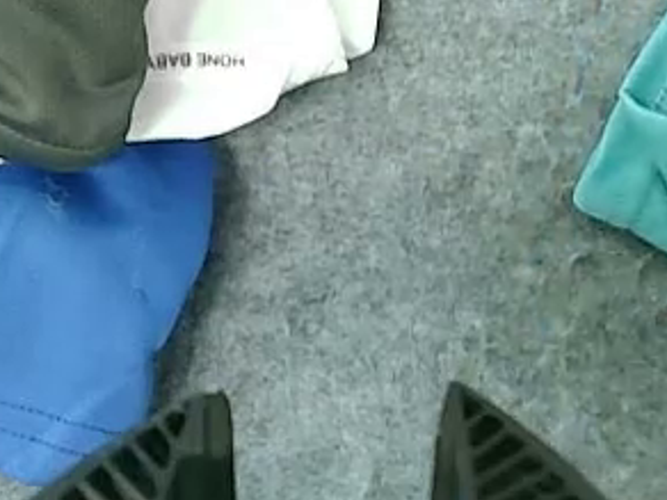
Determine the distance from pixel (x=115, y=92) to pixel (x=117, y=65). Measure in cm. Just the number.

0.7

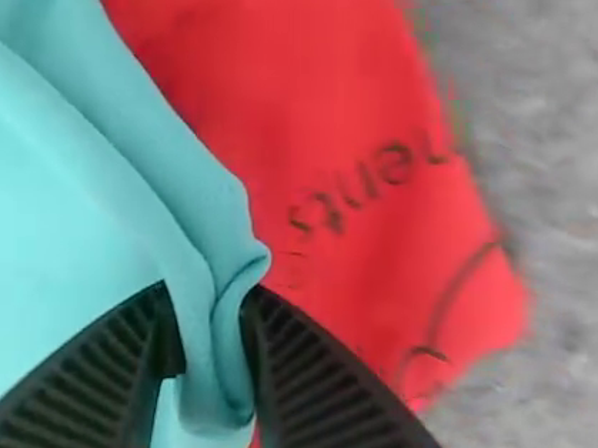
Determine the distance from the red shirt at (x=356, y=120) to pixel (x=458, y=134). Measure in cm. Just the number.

4.5

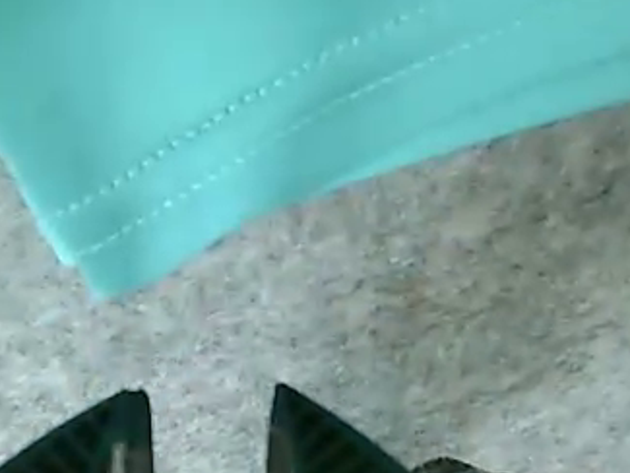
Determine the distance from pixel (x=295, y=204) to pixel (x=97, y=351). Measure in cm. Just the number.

4.5

